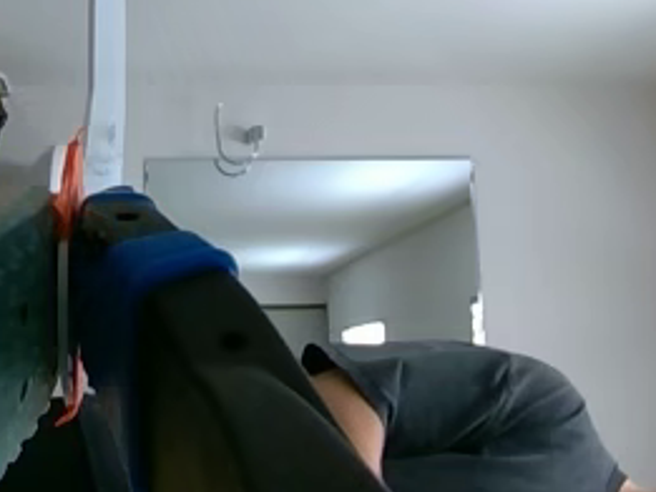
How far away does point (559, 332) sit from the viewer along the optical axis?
9.162 ft

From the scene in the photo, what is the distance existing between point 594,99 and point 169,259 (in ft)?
9.536

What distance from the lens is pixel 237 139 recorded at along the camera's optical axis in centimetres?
272.0

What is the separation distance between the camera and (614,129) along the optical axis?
2882 millimetres

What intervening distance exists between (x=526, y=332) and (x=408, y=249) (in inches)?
21.69

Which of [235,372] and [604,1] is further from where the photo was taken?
[604,1]

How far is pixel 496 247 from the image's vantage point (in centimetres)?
279.7

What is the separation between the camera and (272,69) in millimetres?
2633

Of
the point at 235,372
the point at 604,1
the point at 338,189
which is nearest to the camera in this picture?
the point at 235,372

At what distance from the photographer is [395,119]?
9.153 ft

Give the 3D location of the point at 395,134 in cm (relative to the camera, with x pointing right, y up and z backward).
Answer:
(18.0, 31.2, -278.7)

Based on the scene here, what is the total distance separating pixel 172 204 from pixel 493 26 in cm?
106.8

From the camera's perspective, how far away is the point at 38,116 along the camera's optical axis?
258.3cm

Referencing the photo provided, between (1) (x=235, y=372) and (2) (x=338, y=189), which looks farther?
(2) (x=338, y=189)

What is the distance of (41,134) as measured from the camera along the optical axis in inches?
101.51

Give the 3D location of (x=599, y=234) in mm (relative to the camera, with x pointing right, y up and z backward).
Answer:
(728, 34, -2840)

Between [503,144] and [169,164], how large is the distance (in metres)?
0.927

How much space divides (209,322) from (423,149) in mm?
2726

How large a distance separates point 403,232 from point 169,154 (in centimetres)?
89.8

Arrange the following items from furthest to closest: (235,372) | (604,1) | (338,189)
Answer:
(338,189) → (604,1) → (235,372)

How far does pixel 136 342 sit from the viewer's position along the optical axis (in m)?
0.102

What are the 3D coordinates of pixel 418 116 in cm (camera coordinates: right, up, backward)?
(24.3, 36.1, -280.0)
